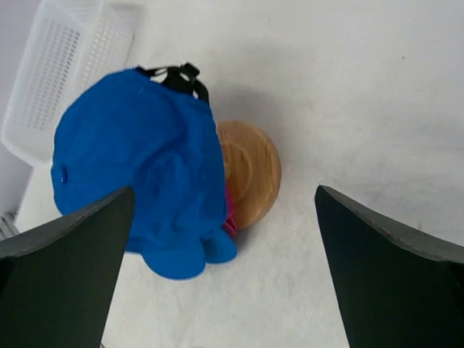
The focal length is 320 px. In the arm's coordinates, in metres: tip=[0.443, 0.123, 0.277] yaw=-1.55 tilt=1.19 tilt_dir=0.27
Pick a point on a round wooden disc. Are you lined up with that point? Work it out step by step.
Round wooden disc: at (251, 158)
Going straight down, the gripper lands at: (343, 218)
Error right in the image ≈ -0.105 m
Error up in the image ≈ 0.080 m
Image right, in the arm's axes = (cos(yaw), sin(yaw)) = (cos(-1.55), sin(-1.55)) = (0.021, -1.000)
Image up, in the arm's axes = (-sin(yaw), cos(yaw)) = (1.000, 0.021)
Move = error right * image right + error up * image up = -0.105 * (0.021, -1.000) + 0.080 * (1.000, 0.021) = (0.078, 0.107) m
Goal = tip + move = (0.443, 0.123) + (0.078, 0.107) = (0.521, 0.230) m
Distance to move = sqrt(0.078^2 + 0.107^2) = 0.132 m
Lined up (within 0.02 m)? 0.132 >= 0.02, so no
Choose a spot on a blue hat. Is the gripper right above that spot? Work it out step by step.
Blue hat: at (134, 133)
Going straight down, the gripper lands at: (343, 218)
Error right in the image ≈ -0.108 m
Error up in the image ≈ 0.060 m
Image right, in the arm's axes = (cos(yaw), sin(yaw)) = (cos(-1.55), sin(-1.55)) = (0.021, -1.000)
Image up, in the arm's axes = (-sin(yaw), cos(yaw)) = (1.000, 0.021)
Move = error right * image right + error up * image up = -0.108 * (0.021, -1.000) + 0.060 * (1.000, 0.021) = (0.058, 0.109) m
Goal = tip + move = (0.443, 0.123) + (0.058, 0.109) = (0.501, 0.232) m
Distance to move = sqrt(0.058^2 + 0.109^2) = 0.123 m
Lined up (within 0.02 m)? 0.123 >= 0.02, so no
